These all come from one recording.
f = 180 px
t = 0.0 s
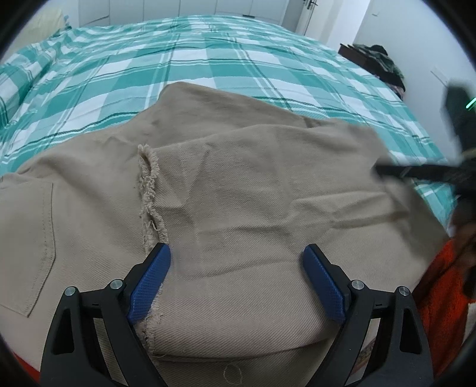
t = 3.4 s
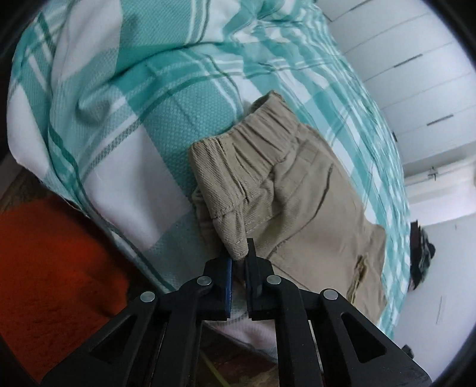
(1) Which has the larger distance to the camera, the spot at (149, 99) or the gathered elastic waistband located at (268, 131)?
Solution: The gathered elastic waistband located at (268, 131)
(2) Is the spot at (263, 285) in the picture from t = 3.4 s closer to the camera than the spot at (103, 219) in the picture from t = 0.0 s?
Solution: Yes
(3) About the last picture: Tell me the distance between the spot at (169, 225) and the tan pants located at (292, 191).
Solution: 9.9 centimetres
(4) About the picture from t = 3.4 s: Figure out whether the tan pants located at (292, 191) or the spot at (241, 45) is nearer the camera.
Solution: The tan pants located at (292, 191)
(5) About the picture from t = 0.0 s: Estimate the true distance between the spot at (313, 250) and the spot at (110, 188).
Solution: 15.0 centimetres
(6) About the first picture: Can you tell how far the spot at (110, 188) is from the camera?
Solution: 12.0 centimetres
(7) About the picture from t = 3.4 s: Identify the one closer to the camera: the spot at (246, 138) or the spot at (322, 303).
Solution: The spot at (322, 303)
